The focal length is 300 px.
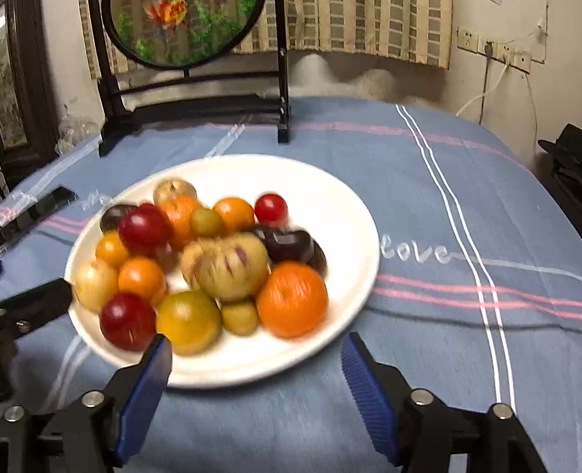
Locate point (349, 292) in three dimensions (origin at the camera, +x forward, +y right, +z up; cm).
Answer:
(19.1, 3.8, -3.6)

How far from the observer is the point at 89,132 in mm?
1207

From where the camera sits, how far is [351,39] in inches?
32.70

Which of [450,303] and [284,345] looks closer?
[284,345]

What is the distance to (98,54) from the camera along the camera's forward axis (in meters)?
0.407

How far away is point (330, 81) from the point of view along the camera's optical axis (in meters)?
1.011

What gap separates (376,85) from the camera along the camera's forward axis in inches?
38.72

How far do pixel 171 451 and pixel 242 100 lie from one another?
0.509m

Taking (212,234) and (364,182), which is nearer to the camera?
(212,234)

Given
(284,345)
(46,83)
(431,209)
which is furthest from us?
(46,83)

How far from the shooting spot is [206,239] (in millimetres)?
218

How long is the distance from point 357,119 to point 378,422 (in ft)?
1.677

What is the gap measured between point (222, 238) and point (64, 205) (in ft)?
0.922

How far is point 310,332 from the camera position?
17.4 centimetres

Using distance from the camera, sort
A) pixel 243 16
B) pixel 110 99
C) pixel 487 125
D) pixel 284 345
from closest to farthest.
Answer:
pixel 284 345 → pixel 243 16 → pixel 110 99 → pixel 487 125

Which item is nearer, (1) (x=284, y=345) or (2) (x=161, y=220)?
(1) (x=284, y=345)

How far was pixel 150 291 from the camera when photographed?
0.616 ft

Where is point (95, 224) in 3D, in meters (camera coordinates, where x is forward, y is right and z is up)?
(0.243, -0.185, 0.015)

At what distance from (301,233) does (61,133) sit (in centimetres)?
166.9

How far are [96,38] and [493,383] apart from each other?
2.382 ft

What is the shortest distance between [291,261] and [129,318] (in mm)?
107

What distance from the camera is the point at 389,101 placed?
1.013 metres

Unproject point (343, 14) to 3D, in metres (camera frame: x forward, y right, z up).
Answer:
(0.772, 0.192, 0.725)
